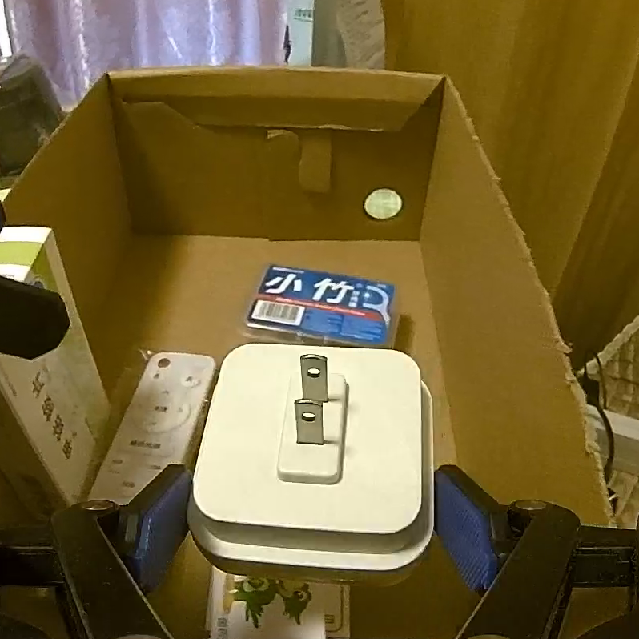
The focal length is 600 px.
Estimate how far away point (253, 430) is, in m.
0.137
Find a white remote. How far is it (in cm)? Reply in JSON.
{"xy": [154, 420], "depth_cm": 28.7}
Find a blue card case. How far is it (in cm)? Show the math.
Pixel: (323, 301)
Endpoints: (256, 296), (393, 317)
Apparent size = √((393 − 256)² + (317 − 296)²) = 139 px
Actual size ≈ 7.5 cm
Distance from the camera = focal length × actual size / apparent size = 600 × 7.5 / 139 = 32.4 cm
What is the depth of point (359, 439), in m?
0.134
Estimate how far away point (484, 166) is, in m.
0.253
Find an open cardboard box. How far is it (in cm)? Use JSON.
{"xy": [507, 259], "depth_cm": 22.5}
